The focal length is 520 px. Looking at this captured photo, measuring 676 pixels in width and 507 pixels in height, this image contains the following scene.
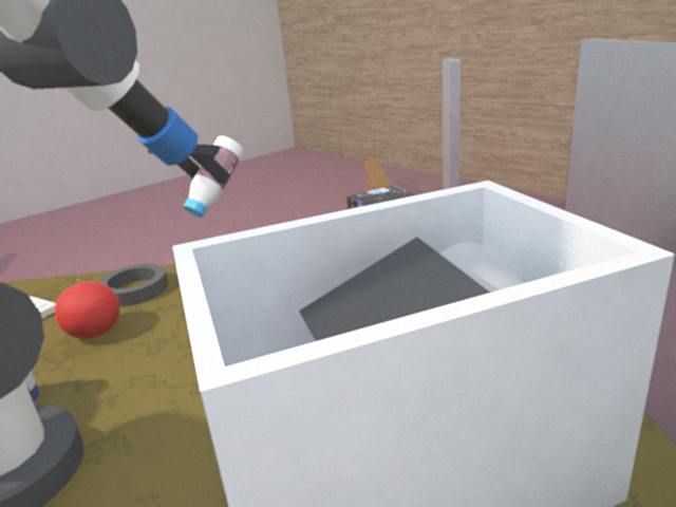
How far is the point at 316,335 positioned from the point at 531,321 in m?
0.151

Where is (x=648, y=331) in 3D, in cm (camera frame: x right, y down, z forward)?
(21.0, 5.2, 34.9)

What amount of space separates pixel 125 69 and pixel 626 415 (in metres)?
0.570

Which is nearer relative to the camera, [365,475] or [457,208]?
[365,475]

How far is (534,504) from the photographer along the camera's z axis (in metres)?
0.377

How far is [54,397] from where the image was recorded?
610 mm

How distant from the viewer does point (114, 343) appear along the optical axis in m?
0.708

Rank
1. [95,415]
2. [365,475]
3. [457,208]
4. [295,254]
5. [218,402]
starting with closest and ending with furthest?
[218,402] < [365,475] < [295,254] < [457,208] < [95,415]

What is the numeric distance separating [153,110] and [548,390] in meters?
0.524

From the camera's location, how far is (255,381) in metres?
0.255

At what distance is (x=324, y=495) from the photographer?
300 millimetres

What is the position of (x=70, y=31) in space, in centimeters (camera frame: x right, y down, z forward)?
(-25.5, -21.2, 49.2)

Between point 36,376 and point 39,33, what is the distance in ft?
1.350

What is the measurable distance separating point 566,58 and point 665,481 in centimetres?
253.7

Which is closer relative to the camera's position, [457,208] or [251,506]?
[251,506]

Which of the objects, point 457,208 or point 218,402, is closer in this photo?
point 218,402

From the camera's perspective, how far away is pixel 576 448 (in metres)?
0.369

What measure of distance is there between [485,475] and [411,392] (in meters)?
0.103

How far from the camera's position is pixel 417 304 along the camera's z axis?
358 mm

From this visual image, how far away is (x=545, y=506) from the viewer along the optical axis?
38.3cm

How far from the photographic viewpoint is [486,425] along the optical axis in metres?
0.327

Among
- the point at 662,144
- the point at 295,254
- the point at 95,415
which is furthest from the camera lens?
the point at 662,144

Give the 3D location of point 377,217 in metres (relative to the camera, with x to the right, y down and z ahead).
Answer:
(0.035, -0.032, 0.460)
